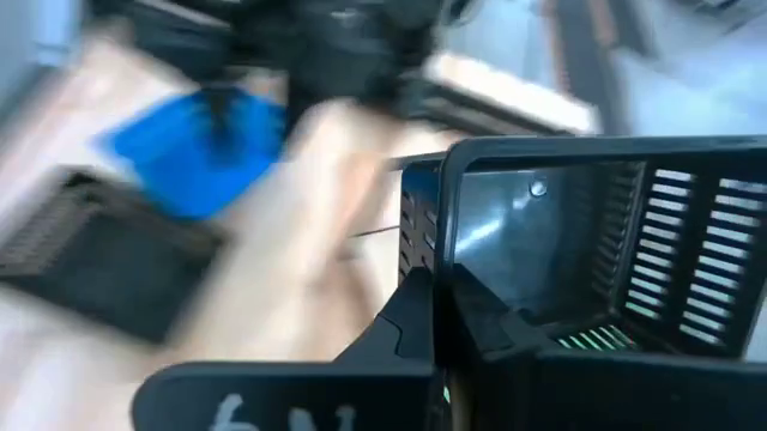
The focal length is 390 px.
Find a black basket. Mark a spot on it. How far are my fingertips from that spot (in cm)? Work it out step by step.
Where the fingertips would meet: pixel (425, 283), depth ≈ 10.9 cm
Black basket: pixel (110, 259), depth ≈ 36.2 cm
Ahead = object depth − fingertip depth = 36.2 − 10.9 = 25.3 cm
Right of the fingertips ≈ -27.2 cm
Down from the fingertips ≈ 2.1 cm
Total distance = √(ahead² + right² + down²) = √(25.3² + (-27.2)² + 2.1²) = 37.2 cm
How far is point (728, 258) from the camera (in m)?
0.161
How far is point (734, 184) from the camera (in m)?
0.158
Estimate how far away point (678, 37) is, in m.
2.838
